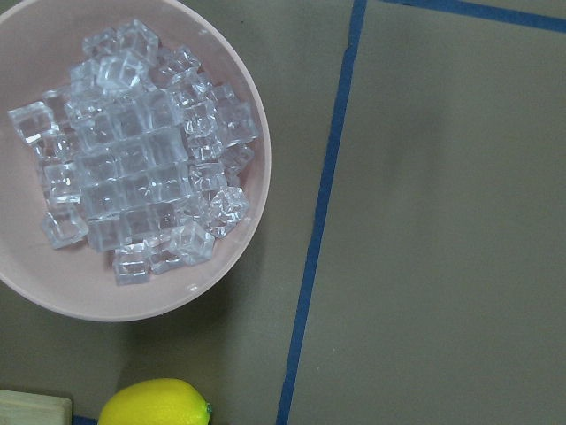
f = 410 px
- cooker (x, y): Not found.
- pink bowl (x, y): (x=106, y=301)
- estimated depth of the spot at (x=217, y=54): 25.5 cm.
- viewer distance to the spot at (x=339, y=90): 32.9 cm.
